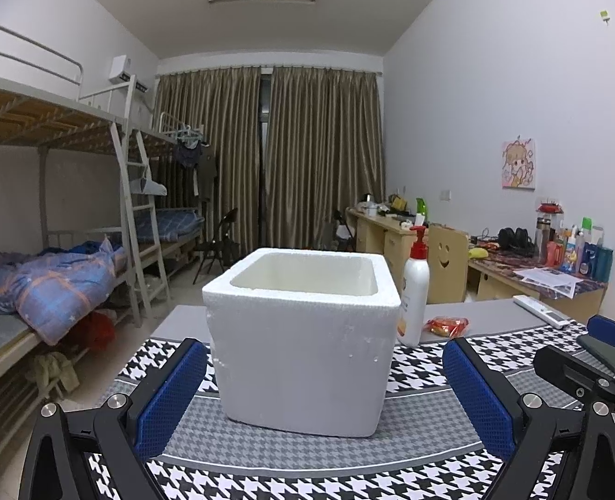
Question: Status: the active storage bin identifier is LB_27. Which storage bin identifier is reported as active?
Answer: LB_27

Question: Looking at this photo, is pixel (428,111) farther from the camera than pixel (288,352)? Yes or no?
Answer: Yes.

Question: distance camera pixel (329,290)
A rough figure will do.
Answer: Looks like 39 cm.

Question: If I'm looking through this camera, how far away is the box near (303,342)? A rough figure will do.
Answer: Maybe 23 cm.

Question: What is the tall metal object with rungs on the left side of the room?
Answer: It is a ladder attached to the bunk bed.

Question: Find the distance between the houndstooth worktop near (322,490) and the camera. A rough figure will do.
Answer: Looks like 19 cm.

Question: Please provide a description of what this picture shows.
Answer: The picture shows a dormitory-style room with bunk beds, drawn curtains and desks, viewed from behind a table on which several objects stand between robotic grippers.

